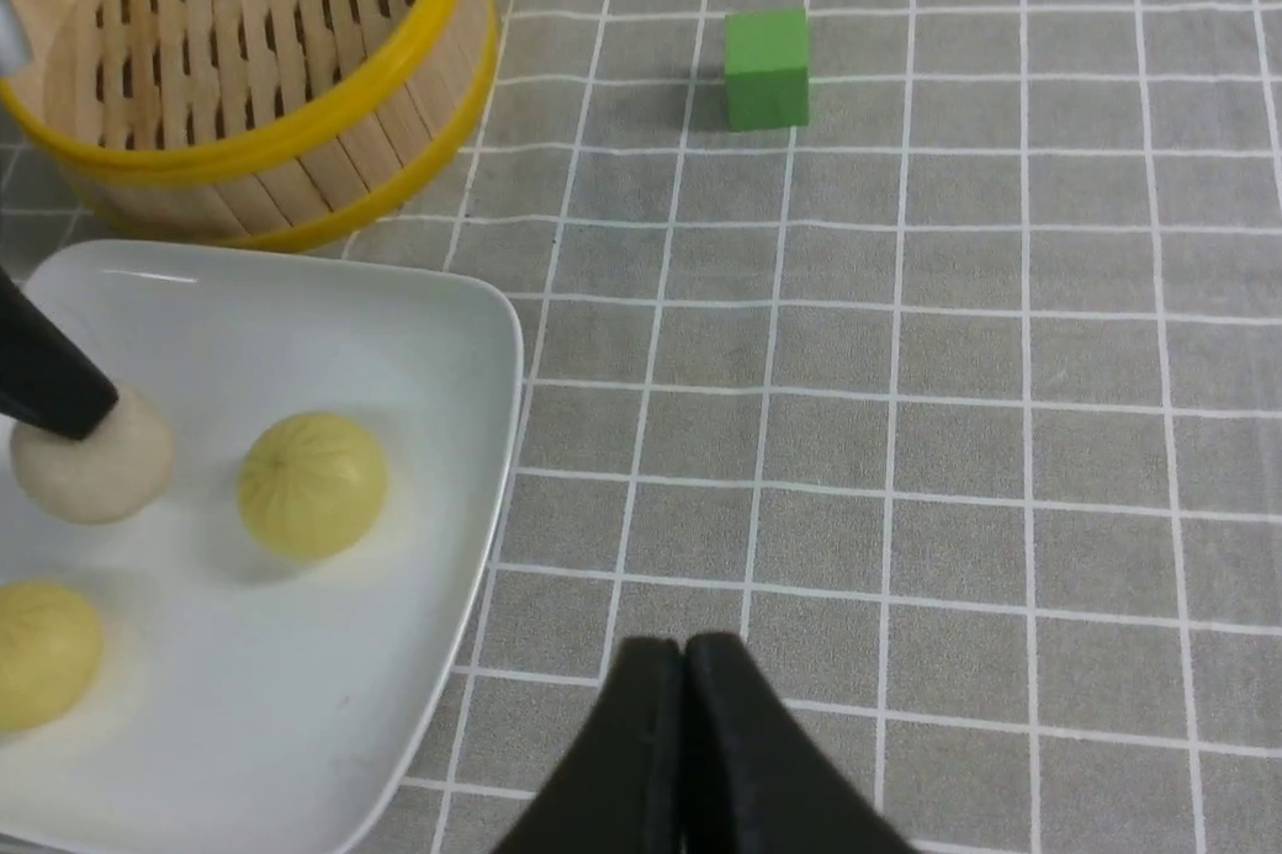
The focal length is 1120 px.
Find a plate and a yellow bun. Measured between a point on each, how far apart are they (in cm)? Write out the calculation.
Plate: pixel (237, 741), depth ≈ 40.4 cm
Yellow bun: pixel (313, 473), depth ≈ 40.5 cm
Difference across the image ≈ 10.0 cm
Depth difference = 40.5 - 40.4 = 0.1 cm
Distance = √(difference across the image² + depth difference²) = √(10.0² + 0.1²) = 10.0 cm
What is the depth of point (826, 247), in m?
0.46
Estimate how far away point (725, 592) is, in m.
0.40
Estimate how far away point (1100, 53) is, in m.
0.49
